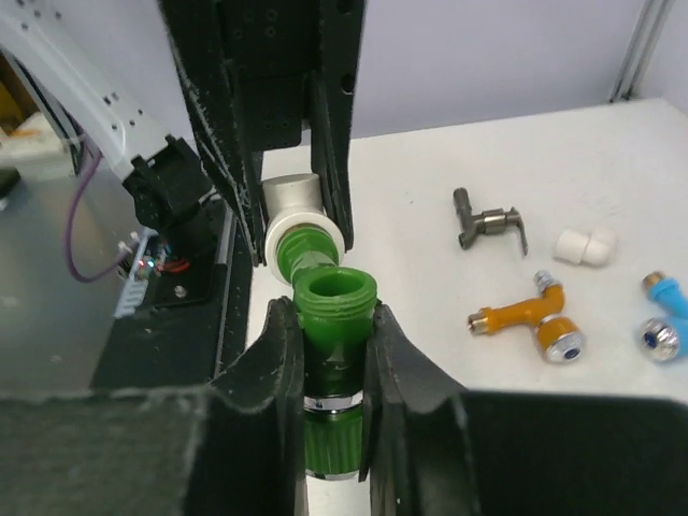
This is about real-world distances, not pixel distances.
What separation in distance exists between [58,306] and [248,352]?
0.540m

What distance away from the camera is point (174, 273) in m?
0.523

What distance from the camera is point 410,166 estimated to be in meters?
0.650

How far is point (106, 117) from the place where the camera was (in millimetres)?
422

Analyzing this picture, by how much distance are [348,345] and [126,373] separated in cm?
40.4

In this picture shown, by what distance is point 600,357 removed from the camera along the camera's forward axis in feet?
1.303

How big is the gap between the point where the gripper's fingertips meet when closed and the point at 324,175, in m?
0.088

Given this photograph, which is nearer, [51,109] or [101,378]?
[101,378]

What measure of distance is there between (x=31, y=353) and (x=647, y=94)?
3.336 ft

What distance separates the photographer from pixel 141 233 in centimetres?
60.5

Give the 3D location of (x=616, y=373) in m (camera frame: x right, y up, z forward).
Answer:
(0.251, -0.102, 0.385)

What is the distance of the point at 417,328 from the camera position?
0.443 m

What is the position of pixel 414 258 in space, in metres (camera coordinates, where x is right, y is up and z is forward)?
(0.085, 0.006, 0.513)

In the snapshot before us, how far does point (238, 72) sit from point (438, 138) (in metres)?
0.549

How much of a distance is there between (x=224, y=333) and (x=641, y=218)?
52.4 centimetres

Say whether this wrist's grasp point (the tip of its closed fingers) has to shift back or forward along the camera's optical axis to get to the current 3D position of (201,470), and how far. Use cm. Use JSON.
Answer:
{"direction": "back", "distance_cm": 11.6}

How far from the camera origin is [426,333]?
17.21 inches

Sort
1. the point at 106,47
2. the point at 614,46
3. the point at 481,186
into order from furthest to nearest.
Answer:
1. the point at 614,46
2. the point at 106,47
3. the point at 481,186

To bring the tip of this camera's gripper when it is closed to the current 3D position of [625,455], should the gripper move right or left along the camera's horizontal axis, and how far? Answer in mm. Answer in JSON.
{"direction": "right", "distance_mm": 22}

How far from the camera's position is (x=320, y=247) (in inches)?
7.23

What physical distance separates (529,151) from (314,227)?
1.849 feet

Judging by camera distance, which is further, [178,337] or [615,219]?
[615,219]

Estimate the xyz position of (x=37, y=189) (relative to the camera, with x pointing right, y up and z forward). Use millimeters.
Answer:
(-534, 127, 719)

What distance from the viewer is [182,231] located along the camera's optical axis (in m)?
0.507

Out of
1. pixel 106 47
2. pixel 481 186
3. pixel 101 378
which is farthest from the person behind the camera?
pixel 106 47

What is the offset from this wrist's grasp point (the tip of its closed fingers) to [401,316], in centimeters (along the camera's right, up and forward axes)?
(6.3, -4.0, 30.6)

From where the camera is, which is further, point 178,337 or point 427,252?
point 427,252
